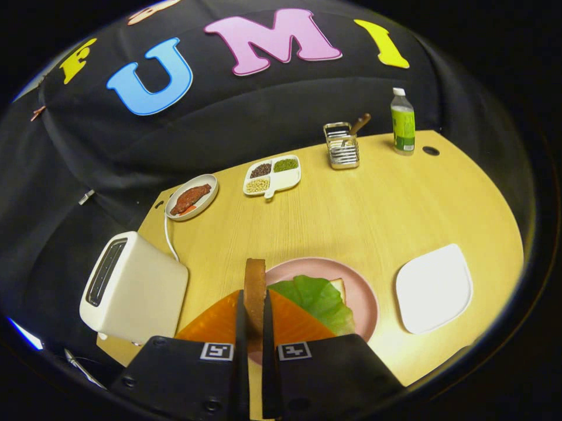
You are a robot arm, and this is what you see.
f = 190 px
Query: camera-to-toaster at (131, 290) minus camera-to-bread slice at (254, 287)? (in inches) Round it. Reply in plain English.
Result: The toaster at (131, 290) sits deeper in the scene than the bread slice at (254, 287), by 2 in.
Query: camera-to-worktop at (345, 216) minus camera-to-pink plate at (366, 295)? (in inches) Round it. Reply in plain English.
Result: The worktop at (345, 216) sits deeper in the scene than the pink plate at (366, 295), by 5 in.
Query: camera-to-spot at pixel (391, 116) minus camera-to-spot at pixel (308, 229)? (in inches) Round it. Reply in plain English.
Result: The spot at pixel (391, 116) sits deeper in the scene than the spot at pixel (308, 229), by 6 in.
